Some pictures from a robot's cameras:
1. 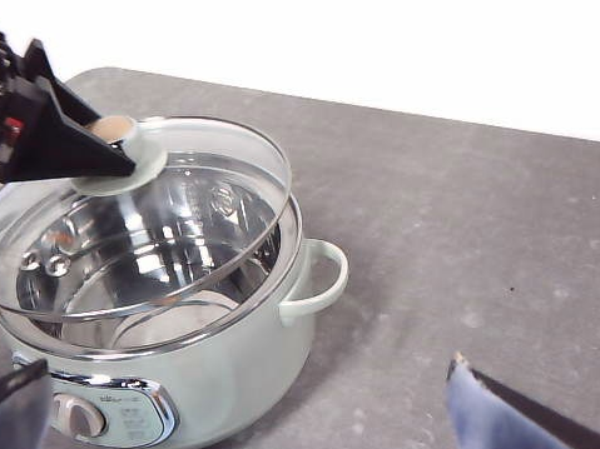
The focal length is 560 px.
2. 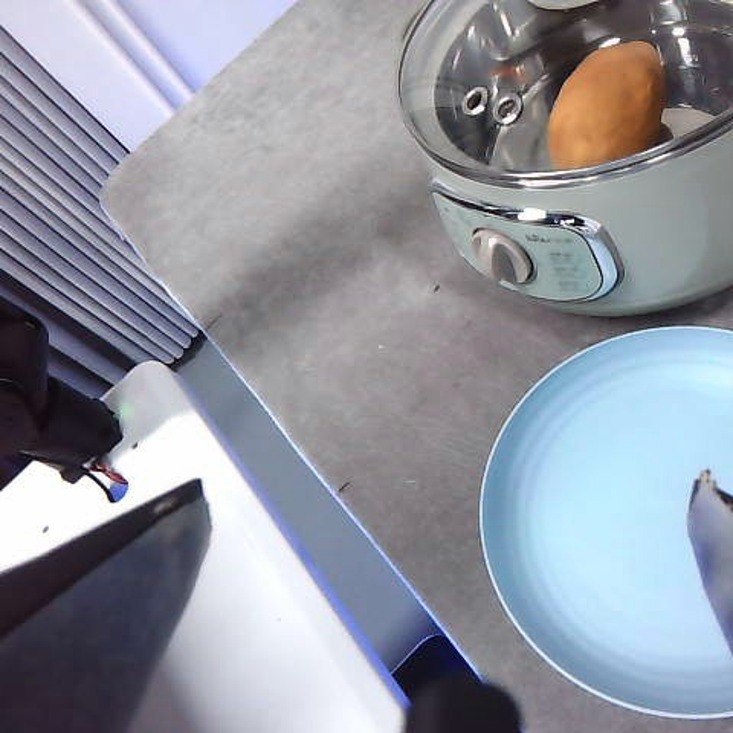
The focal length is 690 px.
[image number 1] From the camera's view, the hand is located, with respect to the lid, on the right.
